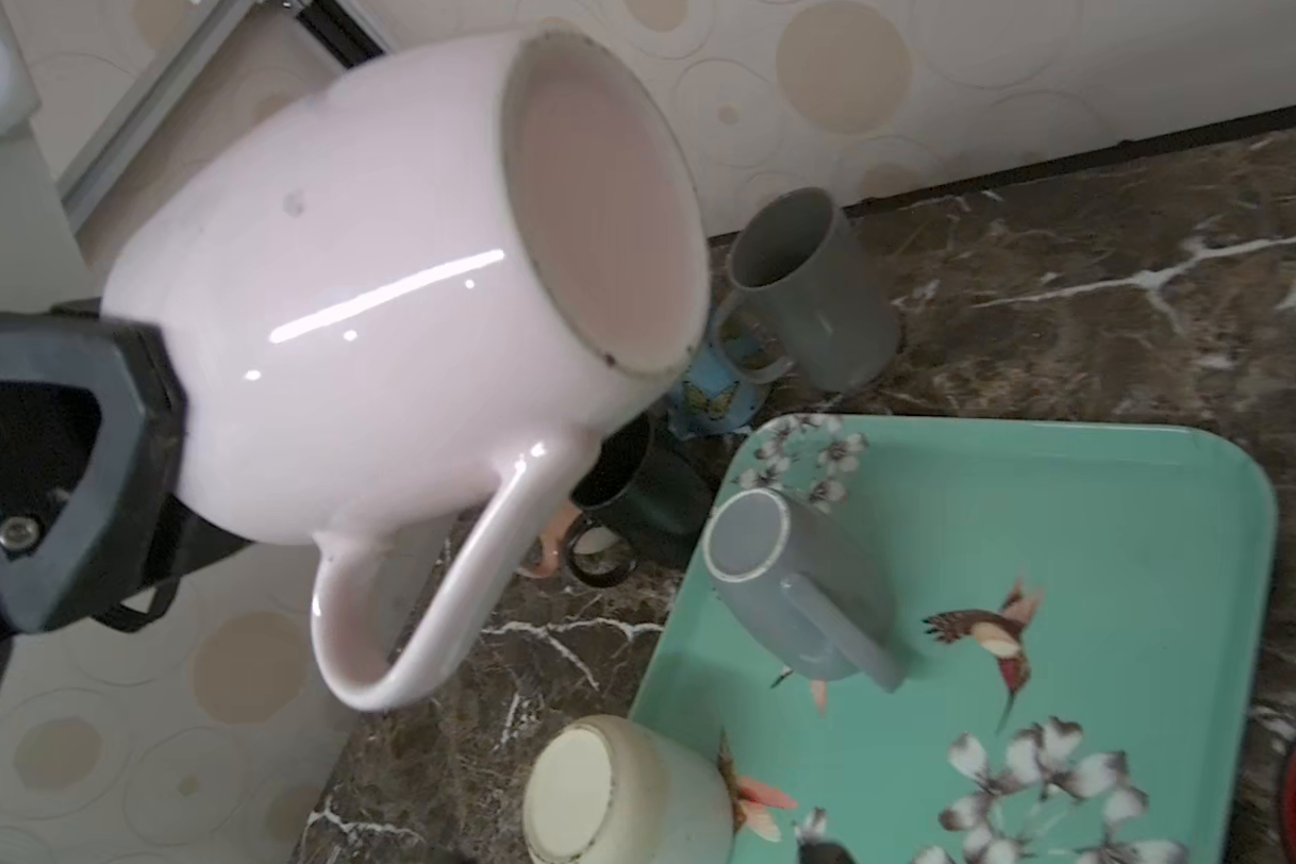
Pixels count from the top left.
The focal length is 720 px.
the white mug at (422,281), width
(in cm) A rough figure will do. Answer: About 7 cm.
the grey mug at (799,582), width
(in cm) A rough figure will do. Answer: About 7 cm.
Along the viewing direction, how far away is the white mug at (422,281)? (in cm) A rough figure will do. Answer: About 10 cm.
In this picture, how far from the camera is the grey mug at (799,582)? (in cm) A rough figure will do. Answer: About 36 cm.
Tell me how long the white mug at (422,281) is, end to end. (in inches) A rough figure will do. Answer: About 4 in.
